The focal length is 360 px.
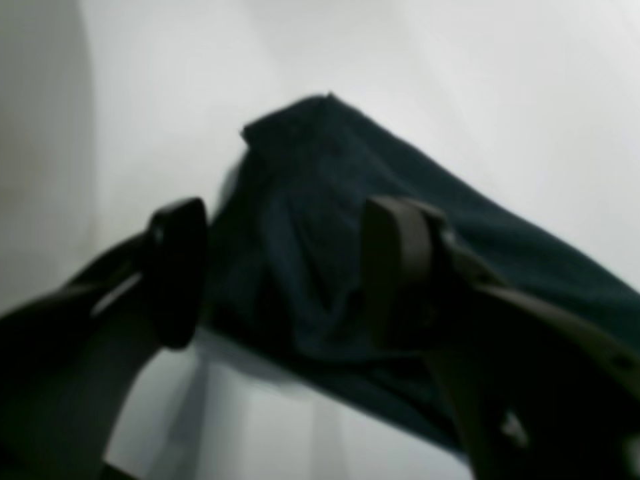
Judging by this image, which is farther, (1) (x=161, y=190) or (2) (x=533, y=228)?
(2) (x=533, y=228)

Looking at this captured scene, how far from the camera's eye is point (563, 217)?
9.68 inches

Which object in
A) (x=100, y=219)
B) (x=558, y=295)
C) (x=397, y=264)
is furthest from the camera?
(x=558, y=295)

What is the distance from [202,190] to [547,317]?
15.1 centimetres

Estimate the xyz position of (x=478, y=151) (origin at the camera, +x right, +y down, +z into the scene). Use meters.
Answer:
(0.098, -0.056, 0.237)

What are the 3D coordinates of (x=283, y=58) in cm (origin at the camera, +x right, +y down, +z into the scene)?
(-2.2, -10.5, 20.9)

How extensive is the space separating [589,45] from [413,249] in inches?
12.91

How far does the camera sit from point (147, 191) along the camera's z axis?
0.544 ft

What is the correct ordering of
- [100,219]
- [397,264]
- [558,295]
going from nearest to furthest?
[397,264] < [100,219] < [558,295]

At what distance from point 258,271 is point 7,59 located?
0.158m

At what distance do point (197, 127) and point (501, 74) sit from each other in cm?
21.1

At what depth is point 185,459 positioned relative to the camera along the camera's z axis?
0.145 meters

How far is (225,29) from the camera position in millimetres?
202

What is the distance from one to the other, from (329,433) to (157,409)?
77 millimetres

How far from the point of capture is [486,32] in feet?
0.879

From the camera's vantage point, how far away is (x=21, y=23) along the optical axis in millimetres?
165

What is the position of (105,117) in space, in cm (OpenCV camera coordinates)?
(-10.5, -6.0, 16.8)

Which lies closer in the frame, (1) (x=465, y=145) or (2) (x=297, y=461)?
(2) (x=297, y=461)

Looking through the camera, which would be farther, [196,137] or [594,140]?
[594,140]

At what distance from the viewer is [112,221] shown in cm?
15.7

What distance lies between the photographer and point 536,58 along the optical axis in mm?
277

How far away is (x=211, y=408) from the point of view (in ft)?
0.502

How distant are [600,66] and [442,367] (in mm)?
328
